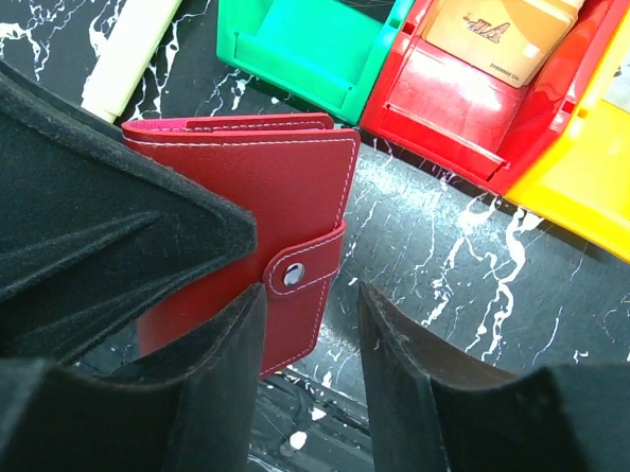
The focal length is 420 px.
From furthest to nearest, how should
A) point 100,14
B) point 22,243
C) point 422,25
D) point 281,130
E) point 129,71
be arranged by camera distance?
point 100,14
point 129,71
point 422,25
point 281,130
point 22,243

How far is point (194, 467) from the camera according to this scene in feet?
0.214

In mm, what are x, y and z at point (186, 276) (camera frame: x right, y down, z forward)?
(-36, 11, 117)

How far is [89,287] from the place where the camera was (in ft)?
0.331

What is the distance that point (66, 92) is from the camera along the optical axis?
35.4 centimetres

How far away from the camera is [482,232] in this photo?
34.1 centimetres

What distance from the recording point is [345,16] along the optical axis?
13.34 inches

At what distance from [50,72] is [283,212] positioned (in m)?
0.333

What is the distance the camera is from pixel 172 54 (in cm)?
34.9

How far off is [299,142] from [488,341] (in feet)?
0.932

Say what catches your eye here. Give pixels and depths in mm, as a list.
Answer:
- card holder (257, 188): 128 mm
- green bin (294, 60): 300 mm
- metal stud (291, 278): 153 mm

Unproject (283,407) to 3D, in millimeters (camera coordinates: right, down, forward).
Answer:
(-27, 148, 356)

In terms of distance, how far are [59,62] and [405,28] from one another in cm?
29.1

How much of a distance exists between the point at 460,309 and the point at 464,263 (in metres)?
0.038

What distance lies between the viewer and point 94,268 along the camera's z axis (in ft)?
0.327

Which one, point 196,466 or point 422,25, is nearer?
point 196,466

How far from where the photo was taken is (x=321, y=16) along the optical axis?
34.0cm

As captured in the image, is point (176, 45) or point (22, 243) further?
point (176, 45)
